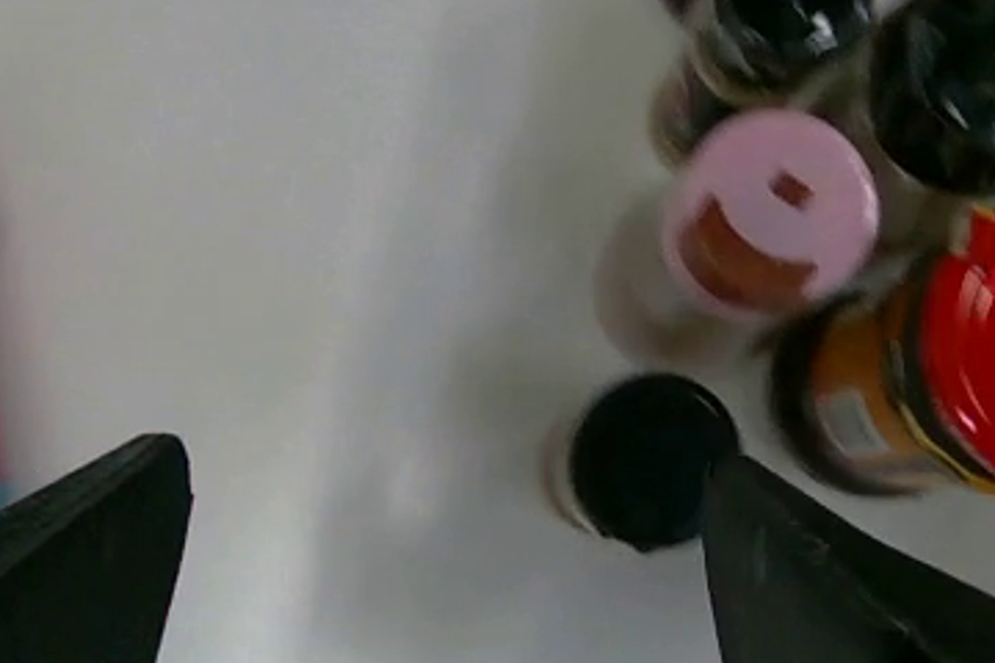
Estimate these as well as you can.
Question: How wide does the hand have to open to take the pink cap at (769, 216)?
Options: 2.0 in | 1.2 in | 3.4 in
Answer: 2.0 in

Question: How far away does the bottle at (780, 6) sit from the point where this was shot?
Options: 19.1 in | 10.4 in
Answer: 10.4 in

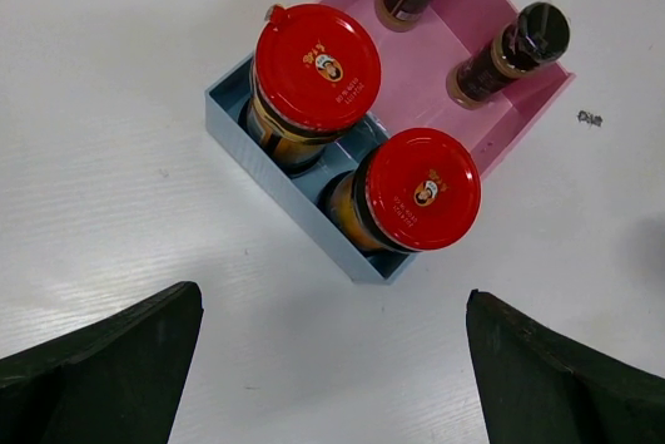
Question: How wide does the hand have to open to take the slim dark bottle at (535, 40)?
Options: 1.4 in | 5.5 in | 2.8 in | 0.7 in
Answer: 1.4 in

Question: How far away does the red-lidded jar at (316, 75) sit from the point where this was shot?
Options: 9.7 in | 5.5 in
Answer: 9.7 in

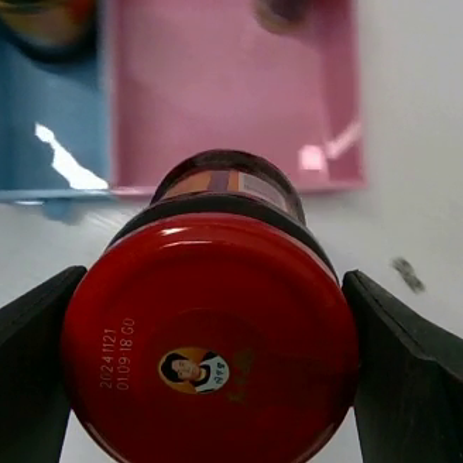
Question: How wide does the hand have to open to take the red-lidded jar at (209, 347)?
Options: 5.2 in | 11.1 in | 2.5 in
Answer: 2.5 in

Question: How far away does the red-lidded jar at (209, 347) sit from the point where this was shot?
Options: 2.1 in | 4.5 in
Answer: 4.5 in

